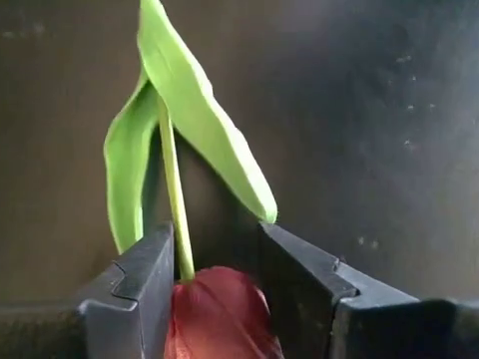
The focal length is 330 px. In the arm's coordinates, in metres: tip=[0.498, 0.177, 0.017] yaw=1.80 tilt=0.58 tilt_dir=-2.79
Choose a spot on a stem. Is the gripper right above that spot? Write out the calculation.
Stem: at (172, 175)
Where the gripper would land: (222, 235)
Gap right in the image ≈ -0.016 m
Gap up in the image ≈ 0.019 m
Image right, in the arm's axes = (cos(yaw), sin(yaw)) = (cos(1.80), sin(1.80)) = (-0.227, 0.974)
Image up, in the arm's axes = (-sin(yaw), cos(yaw)) = (-0.974, -0.227)
Move = gap right × image right + gap up × image up = -0.016 × (-0.227, 0.974) + 0.019 × (-0.974, -0.227) = (-0.015, -0.020) m
Goal = tip + move = (0.498, 0.177) + (-0.015, -0.020) = (0.483, 0.157) m
Distance to move = √((-0.015)² + (-0.020)²) = 0.025 m
Lined up (within 0.02 m)? 0.025 ≥ 0.02, so no
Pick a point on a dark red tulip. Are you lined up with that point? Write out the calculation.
Dark red tulip: at (221, 320)
Where the gripper would land: (222, 235)
Gap right in the image ≈ -0.001 m
Gap up in the image ≈ -0.023 m
Image right, in the arm's axes = (cos(yaw), sin(yaw)) = (cos(1.80), sin(1.80)) = (-0.227, 0.974)
Image up, in the arm's axes = (-sin(yaw), cos(yaw)) = (-0.974, -0.227)
Move = gap right × image right + gap up × image up = -0.001 × (-0.227, 0.974) + (-0.023) × (-0.974, -0.227) = (0.023, 0.004) m
Goal = tip + move = (0.498, 0.177) + (0.023, 0.004) = (0.521, 0.181) m
Distance to move = √(0.023² + 0.004²) = 0.023 m
Lined up (within 0.02 m)? 0.023 ≥ 0.02, so no
